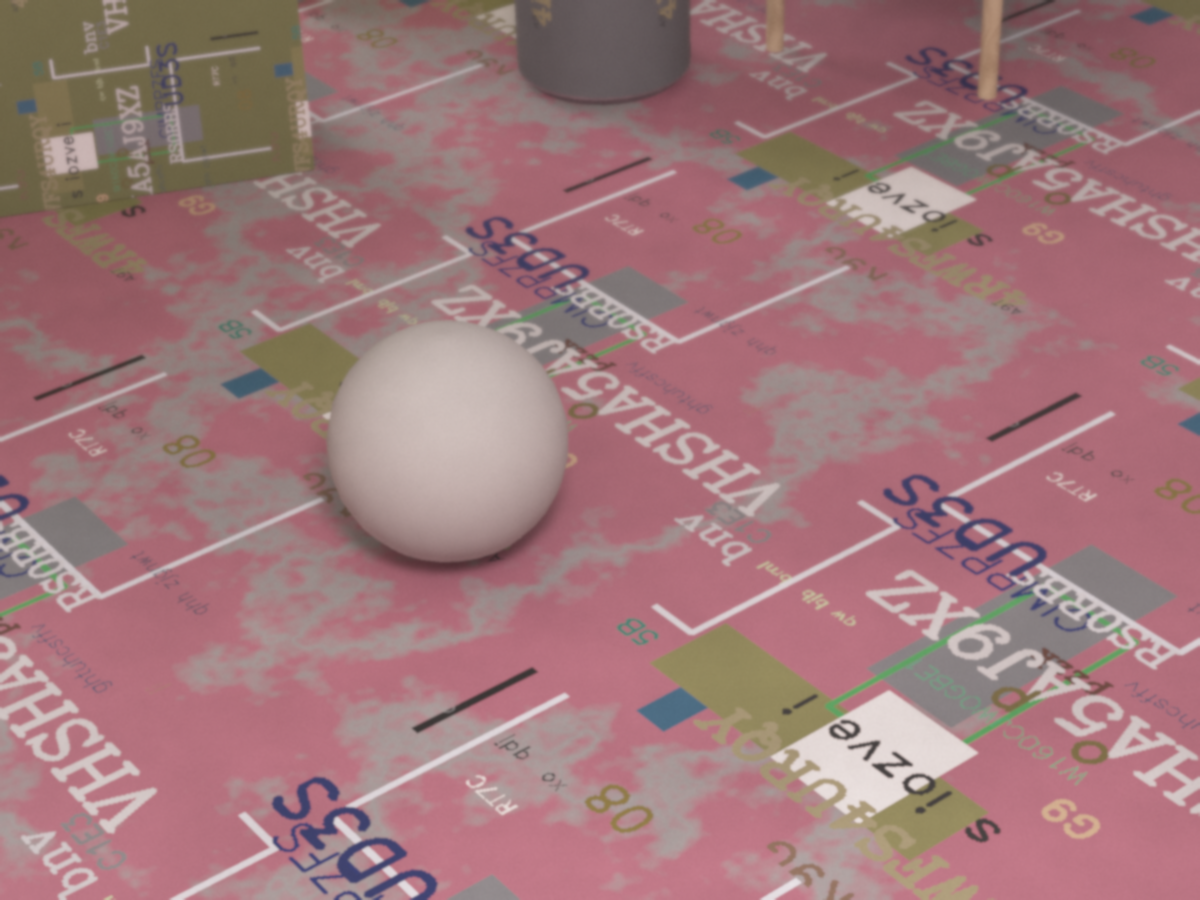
Judging by eye, the surface at [856, 567] is 0.707m from the camera.
In this image, the depth of the surface at [304, 2] is roughly 1.038m.
The estimated depth of the surface at [639, 234] from the camera is 0.869m.
In this image, the depth of the ball at [447, 441] is roughly 0.672m.
Relative to the camera, the surface at [365, 430] sits at a depth of 0.679m.
Of the two, the surface at [209, 7] and the surface at [312, 7], the one nearest the camera is the surface at [209, 7].
